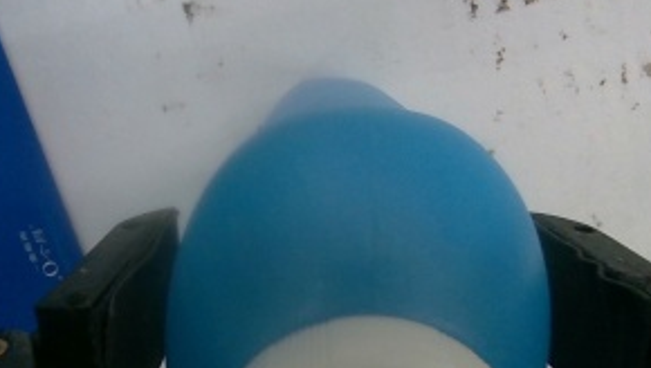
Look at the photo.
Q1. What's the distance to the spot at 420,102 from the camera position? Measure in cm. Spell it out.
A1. twenty-two centimetres

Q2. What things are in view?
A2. rounded blue object, dark gripper fingers, pale speckled surface, blue item with white markings

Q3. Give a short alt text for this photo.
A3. A rounded blue object sits between two dark gripper fingers above a pale, speckled surface.

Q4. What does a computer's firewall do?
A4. filters network traffic

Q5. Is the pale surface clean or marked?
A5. It is marked with scattered dark specks.

